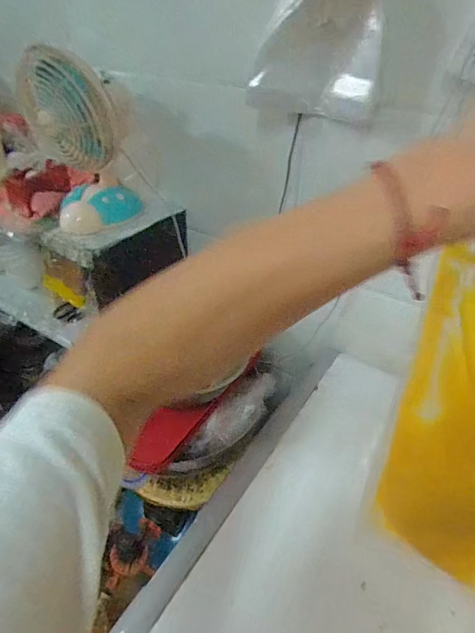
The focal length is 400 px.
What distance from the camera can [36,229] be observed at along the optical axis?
80.0 cm

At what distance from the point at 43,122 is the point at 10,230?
238 millimetres

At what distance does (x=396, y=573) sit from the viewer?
1.581 feet

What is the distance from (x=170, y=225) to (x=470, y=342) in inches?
28.97

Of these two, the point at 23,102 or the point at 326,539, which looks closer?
the point at 326,539

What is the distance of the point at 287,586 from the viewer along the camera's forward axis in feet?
1.583

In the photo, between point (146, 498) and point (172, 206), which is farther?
point (172, 206)

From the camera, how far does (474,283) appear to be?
202mm

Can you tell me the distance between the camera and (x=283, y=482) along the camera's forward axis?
0.577 meters

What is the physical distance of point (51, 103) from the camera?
0.655 metres

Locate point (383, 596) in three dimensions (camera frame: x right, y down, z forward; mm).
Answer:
(173, 332, 470)

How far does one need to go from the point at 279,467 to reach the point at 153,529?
34.7 centimetres

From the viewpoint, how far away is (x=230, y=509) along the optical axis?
1.778 feet

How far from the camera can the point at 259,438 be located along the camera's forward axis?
0.652 m

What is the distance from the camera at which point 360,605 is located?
18.38 inches

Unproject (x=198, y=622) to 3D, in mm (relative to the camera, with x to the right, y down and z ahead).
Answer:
(-44, 350, 452)

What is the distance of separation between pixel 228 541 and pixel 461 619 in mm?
278

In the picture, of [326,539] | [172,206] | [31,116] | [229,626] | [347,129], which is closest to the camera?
[229,626]

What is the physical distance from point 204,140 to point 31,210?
1.271ft

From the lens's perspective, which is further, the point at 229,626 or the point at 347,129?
the point at 347,129

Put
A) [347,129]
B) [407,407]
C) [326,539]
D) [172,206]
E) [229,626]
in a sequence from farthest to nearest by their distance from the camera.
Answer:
[172,206]
[347,129]
[326,539]
[229,626]
[407,407]

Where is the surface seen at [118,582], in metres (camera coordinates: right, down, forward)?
(-0.216, 0.484, 0.719)

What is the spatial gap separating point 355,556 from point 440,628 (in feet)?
0.355
